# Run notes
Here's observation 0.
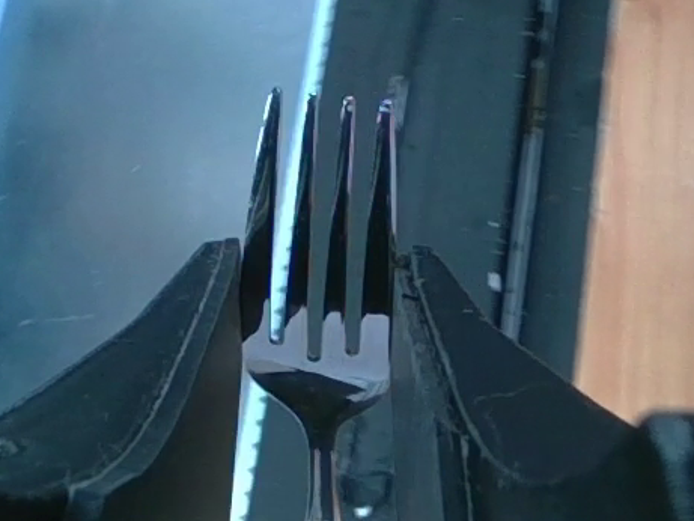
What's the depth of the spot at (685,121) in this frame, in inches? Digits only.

14.9

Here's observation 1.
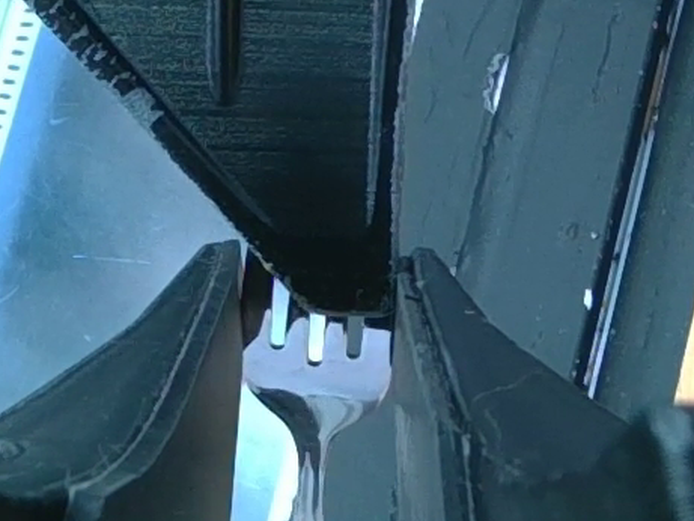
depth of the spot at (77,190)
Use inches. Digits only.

23.9

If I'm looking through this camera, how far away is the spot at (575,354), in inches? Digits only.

15.1

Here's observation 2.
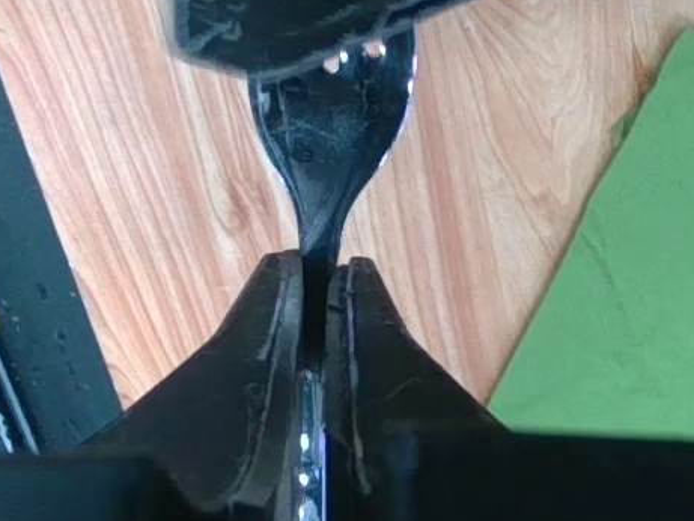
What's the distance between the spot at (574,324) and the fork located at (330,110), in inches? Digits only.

9.5

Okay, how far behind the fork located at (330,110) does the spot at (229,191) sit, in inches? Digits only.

7.2

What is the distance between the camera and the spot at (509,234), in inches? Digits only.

13.4

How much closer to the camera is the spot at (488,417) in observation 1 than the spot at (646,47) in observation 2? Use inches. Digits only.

9.3

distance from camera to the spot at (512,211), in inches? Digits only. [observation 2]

13.3

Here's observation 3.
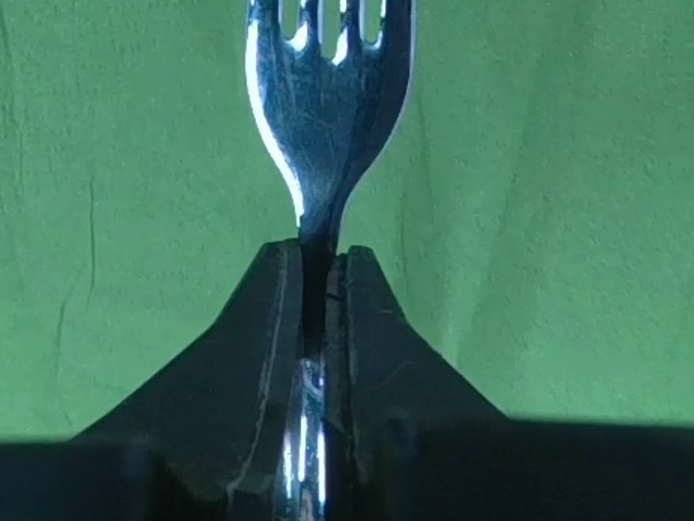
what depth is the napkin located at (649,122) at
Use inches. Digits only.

7.6

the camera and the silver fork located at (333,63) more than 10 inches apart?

No.

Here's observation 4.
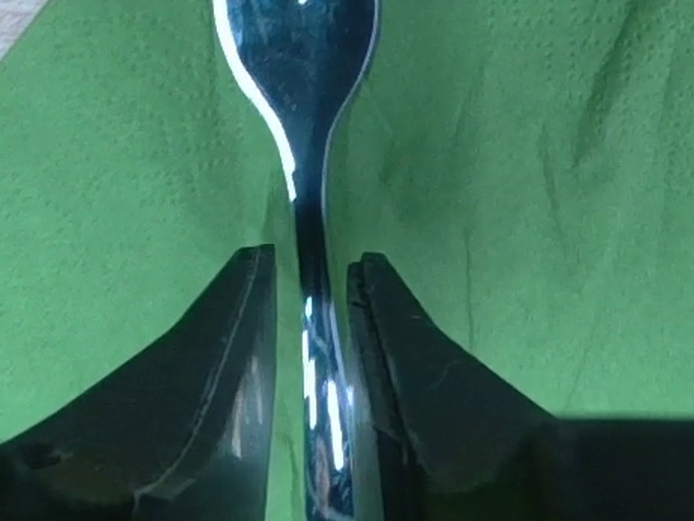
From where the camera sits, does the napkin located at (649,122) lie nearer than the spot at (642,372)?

Yes.

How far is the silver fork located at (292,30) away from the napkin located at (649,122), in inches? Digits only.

2.2

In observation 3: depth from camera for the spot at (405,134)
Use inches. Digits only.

7.7

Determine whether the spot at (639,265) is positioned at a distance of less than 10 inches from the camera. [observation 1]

No.

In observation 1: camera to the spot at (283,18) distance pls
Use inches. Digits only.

4.7

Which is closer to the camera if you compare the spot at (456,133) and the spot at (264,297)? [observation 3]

spot at (264,297)

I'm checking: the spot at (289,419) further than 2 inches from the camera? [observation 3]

Yes.

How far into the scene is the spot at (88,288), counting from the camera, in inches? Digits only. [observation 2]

12.7

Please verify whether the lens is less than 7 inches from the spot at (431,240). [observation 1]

No.

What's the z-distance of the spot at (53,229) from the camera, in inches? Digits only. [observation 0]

24.3

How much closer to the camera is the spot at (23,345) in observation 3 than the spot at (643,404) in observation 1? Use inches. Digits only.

5.9

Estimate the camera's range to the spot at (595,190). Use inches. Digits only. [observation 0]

15.7

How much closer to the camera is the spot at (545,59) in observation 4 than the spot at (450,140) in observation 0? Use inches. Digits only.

11.8

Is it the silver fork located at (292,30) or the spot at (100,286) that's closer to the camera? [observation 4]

silver fork located at (292,30)

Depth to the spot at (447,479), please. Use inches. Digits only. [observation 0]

2.9

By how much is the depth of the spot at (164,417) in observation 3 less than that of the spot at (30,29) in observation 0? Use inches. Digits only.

24.0

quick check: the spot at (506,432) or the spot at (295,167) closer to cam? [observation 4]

spot at (506,432)

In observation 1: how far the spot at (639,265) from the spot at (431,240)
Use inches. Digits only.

3.6

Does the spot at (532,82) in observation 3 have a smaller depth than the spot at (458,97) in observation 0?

Yes.

